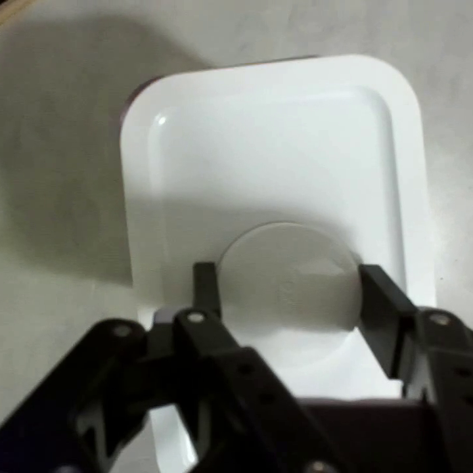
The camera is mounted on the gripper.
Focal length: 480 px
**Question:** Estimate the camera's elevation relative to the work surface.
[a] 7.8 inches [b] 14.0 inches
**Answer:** b

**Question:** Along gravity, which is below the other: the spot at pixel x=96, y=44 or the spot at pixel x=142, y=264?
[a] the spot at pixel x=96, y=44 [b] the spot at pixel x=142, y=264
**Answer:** a

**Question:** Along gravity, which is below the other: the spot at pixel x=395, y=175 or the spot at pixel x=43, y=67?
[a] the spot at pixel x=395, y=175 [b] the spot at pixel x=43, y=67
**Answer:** b

